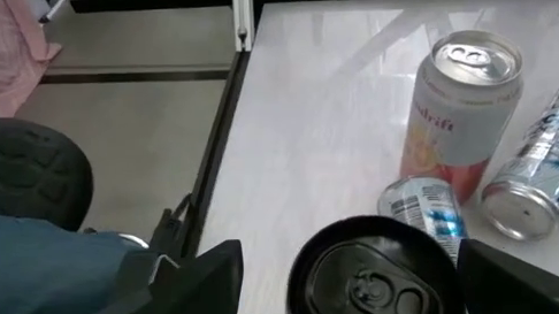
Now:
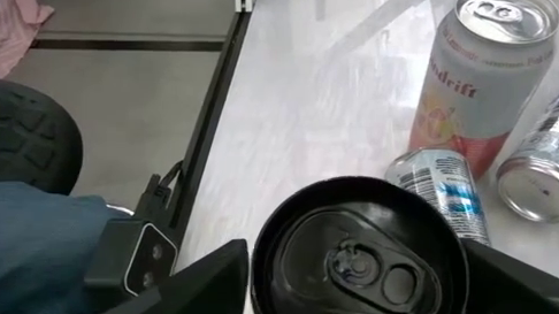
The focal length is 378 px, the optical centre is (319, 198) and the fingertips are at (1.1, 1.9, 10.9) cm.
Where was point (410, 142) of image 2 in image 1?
[400, 167]
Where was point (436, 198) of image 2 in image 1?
[423, 223]
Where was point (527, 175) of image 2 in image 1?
[508, 198]
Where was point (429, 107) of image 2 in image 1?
[415, 138]
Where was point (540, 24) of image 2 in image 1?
[507, 65]
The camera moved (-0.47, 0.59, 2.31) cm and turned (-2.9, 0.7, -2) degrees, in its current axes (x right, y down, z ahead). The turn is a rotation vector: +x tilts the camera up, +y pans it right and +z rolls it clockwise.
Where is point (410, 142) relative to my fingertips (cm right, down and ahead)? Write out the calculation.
Same point in image 1: (400, 167)
Lens distortion: small, but the point shifts too little to triangulate reliably
Depth ≈ 30.0 cm
Right of the camera = (x − centre x) × depth ÷ focal length = (410 − 319) × 30.0 ÷ 378 = 7.2 cm
Down from the camera = (y − centre y) × depth ÷ focal length = (142 − 198) × 30.0 ÷ 378 = -4.4 cm
From the fingertips = (right, down, depth) − fingertips = (7.2, -4.4, 30.0) − (1.1, 1.9, 10.9) = (6.1, -6.3, 19.1) cm
Between the fingers? no
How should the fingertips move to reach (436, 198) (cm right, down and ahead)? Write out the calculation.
Same point in image 1: (423, 223)
Lens distortion: small
Corrected for the turn = (423, 223) rotated by (2.9, -0.7, 2) degrees = (417, 207)
Shift in x = 417 − 436 = -19 px
Pixels from centre = 417 − 319 = 98 px
Depth = (focal length × move right − pixels from centre × move ahead) ÷ shift = (378 × (-0.47) − 98 × 2.31) ÷ (-19) = (-177.66 − 226.38) ÷ (-19) = -404.04 ÷ (-19) = 21.3 cm
Right of the camera = (x − centre x) × depth ÷ focal length = (436 − 319) × 21.3 ÷ 378 = 6.6 cm
Down from the camera = (y − centre y) × depth ÷ focal length = (198 − 198) × 21.3 ÷ 378 = 0.0 cm
From the fingertips = (right, down, depth) − fingertips = (6.6, 0.0, 21.3) − (1.1, 1.9, 10.9) = (5.5, -1.9, 10.4) cm
Between the fingers? no
